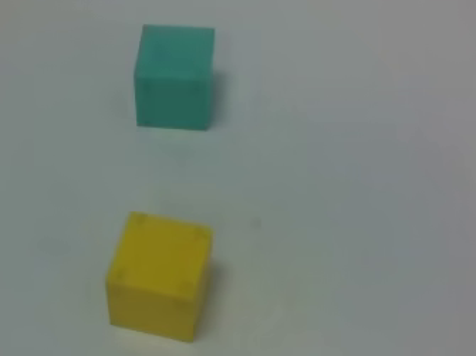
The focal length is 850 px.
I want to know how far the yellow cube at (161, 263) is from the teal-green cube at (174, 70).
=> Approximately 128 millimetres
What's the grasp width for the teal-green cube at (174, 70)?
=> Approximately 41 millimetres
At what distance from the camera does the yellow cube at (161, 263) appear?
=> Approximately 385 millimetres
